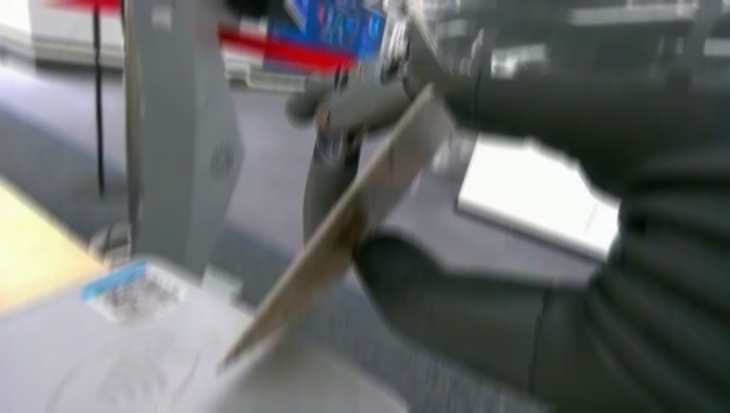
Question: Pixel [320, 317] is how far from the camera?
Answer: 1.42 m.

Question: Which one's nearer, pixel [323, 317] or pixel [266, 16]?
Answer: Pixel [266, 16].

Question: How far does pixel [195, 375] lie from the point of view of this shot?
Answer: 0.10 m.

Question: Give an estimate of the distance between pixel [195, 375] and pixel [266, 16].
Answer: 1.09 m.

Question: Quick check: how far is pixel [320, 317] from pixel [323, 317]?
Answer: 0.01 m.

